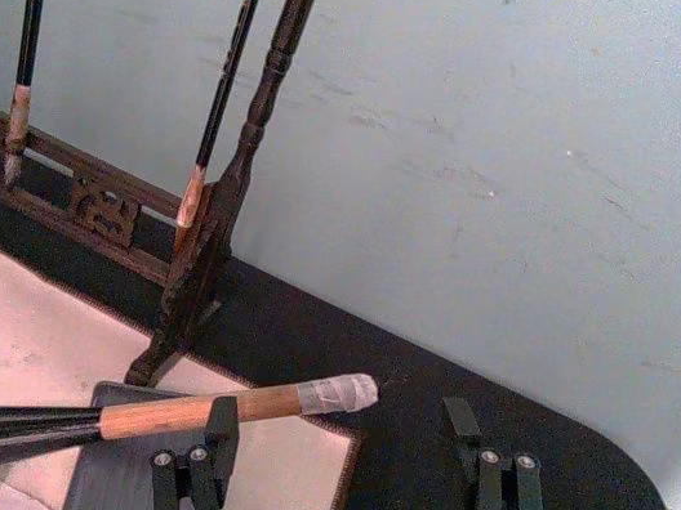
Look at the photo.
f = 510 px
### Depth of pixel (141,474) from the viewer? (in cm) Number only.
20.8

### What distance is pixel (150,110) from the camera at? (in cm) Number only.
46.0

### Which sits further from the lens, pixel (394,28) or pixel (214,205)?
pixel (394,28)

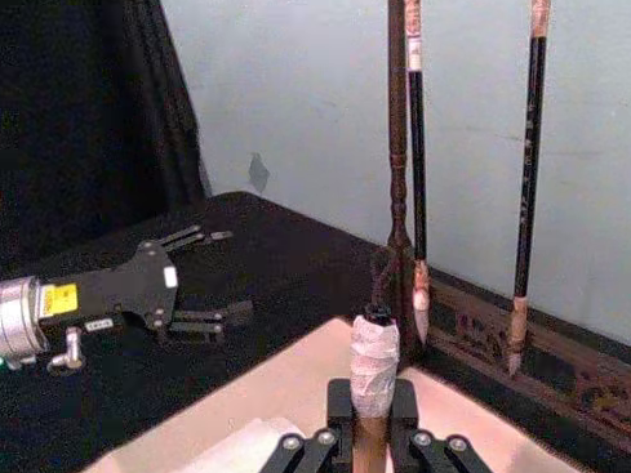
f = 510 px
### Depth of pixel (355,414) from the viewer? (in cm) Number only.
14.6

### What distance is pixel (307,322) from the camera at? (in cm) Number only.
54.8

### Which sits further from the lens, pixel (178,334) or pixel (43,31)?
pixel (43,31)

